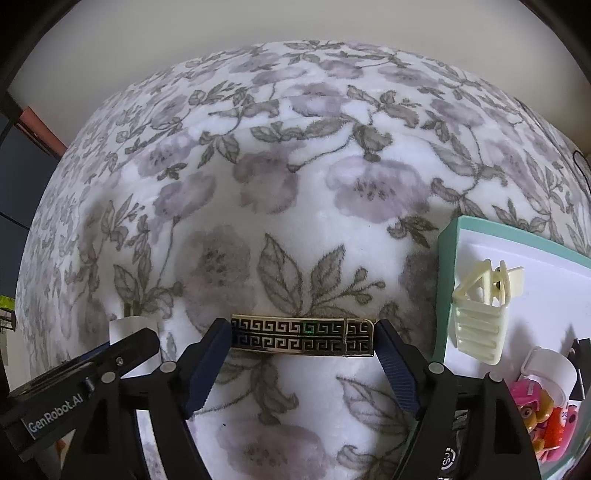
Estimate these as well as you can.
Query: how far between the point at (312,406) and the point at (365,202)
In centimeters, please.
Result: ~13.5 cm.
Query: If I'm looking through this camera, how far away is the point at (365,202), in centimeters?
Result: ~14.6 cm.
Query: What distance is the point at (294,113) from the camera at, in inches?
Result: ~6.9 in.
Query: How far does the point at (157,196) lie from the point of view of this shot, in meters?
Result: ~0.176 m.
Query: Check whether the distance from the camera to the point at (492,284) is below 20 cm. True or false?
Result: True.
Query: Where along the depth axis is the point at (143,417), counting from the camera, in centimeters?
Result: ~12.1 cm.
